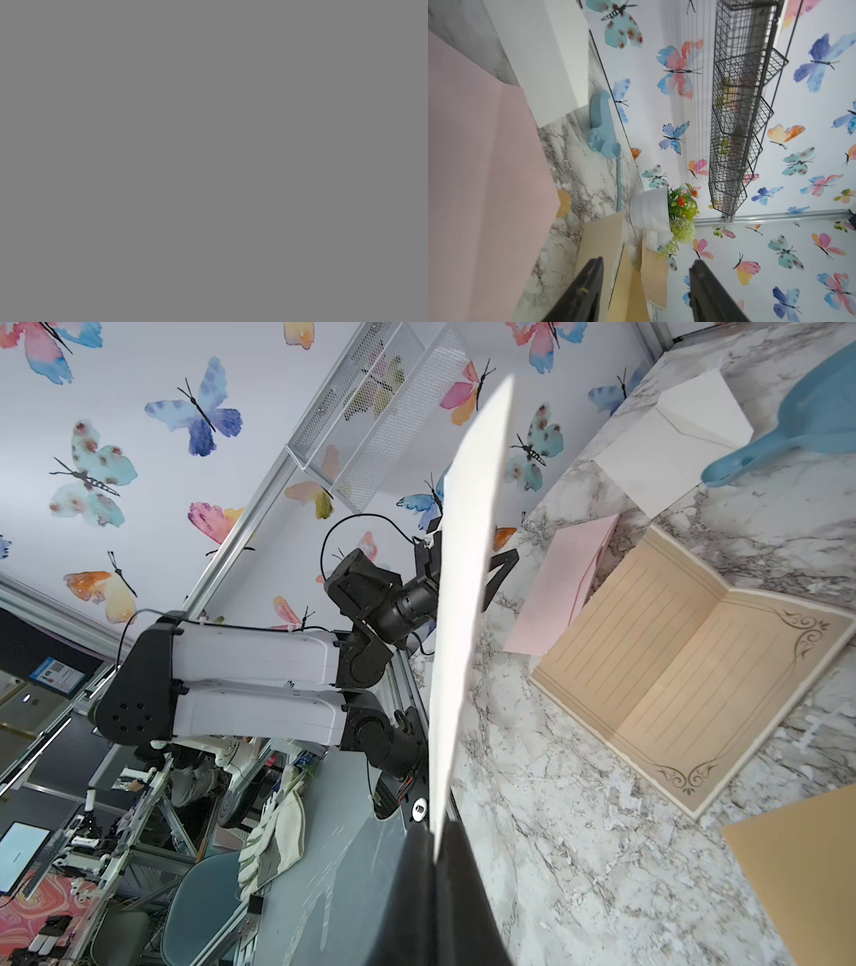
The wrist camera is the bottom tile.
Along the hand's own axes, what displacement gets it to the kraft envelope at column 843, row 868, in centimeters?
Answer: right by 25.1, down by 12.3, forward by 7.6
